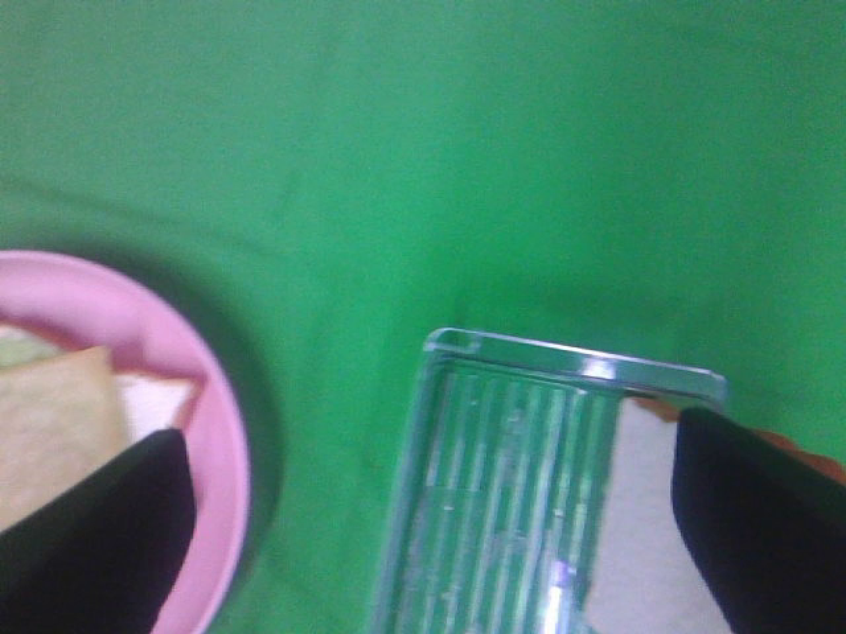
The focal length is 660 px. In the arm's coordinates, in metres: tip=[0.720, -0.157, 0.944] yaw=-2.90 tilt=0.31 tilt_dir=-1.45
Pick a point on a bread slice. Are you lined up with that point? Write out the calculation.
Bread slice: at (62, 428)
Where the gripper would land: (396, 330)
Gap right in the image ≈ -0.145 m
Gap up in the image ≈ -0.041 m
Image right, in the arm's axes = (cos(yaw), sin(yaw)) = (cos(-2.90), sin(-2.90)) = (-0.971, -0.239)
Image up, in the arm's axes = (-sin(yaw), cos(yaw)) = (0.239, -0.971)
Move = gap right × image right + gap up × image up = -0.145 × (-0.971, -0.239) + (-0.041) × (0.239, -0.971) = (0.131, 0.074) m
Goal = tip + move = (0.720, -0.157) + (0.131, 0.074) = (0.851, -0.083) m
Length of the move = √(0.131² + 0.074²) = 0.150 m
Lined up (within 0.02 m)? 0.150 ≥ 0.02, so no
